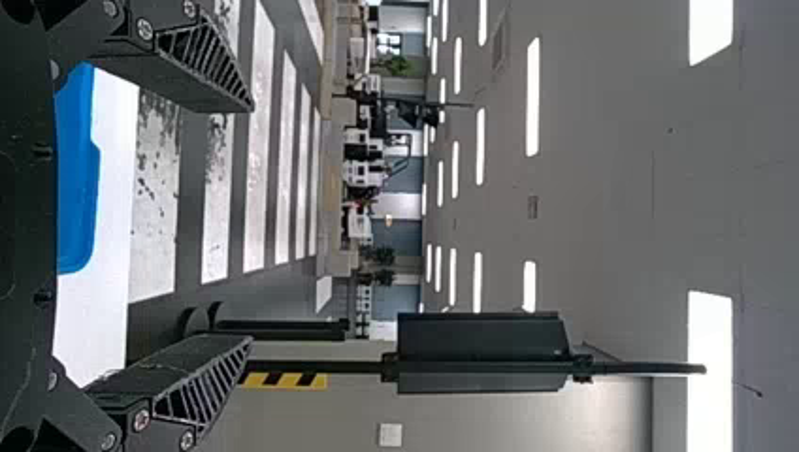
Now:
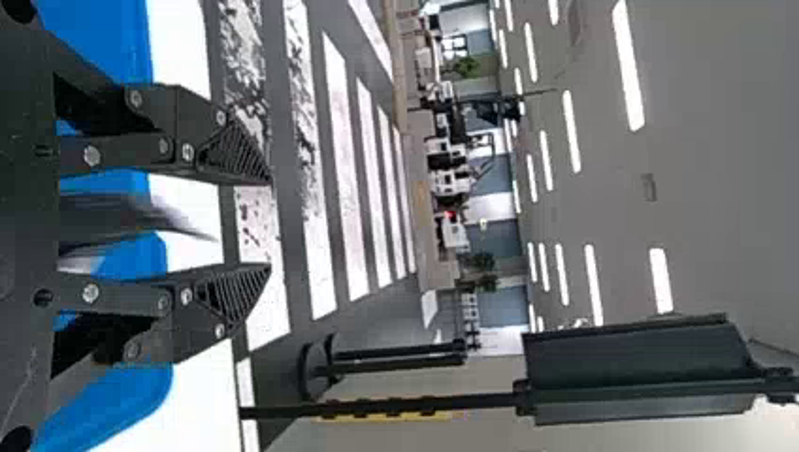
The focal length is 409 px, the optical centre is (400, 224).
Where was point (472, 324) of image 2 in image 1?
[363, 316]
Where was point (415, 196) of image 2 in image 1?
[326, 182]
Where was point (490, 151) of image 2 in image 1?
[406, 151]
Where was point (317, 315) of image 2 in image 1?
[205, 280]
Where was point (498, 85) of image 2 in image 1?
[424, 90]
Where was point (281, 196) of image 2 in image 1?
[184, 155]
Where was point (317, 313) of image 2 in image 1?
[206, 278]
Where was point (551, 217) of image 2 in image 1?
[451, 223]
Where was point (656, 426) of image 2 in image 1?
[499, 405]
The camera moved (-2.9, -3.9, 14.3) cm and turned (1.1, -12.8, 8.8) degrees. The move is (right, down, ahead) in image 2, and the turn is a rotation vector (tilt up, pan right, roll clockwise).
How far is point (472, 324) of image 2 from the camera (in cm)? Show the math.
Same point in image 1: (363, 316)
Lens distortion: small
Corrected for the turn = (363, 316) rotated by (-1.1, 12.8, -8.8) degrees = (470, 323)
Shift in x = 470 − 472 = -2 px, too small to triangulate
Depth by eye ≈ 1234.8 cm
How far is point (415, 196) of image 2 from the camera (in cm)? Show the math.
Same point in image 1: (326, 182)
Lens distortion: small
Corrected for the turn = (326, 182) rotated by (-1.1, 12.8, -8.8) degrees = (413, 195)
Shift in x = 413 − 415 = -2 px, too small to triangulate
Depth by eye ≈ 709.5 cm
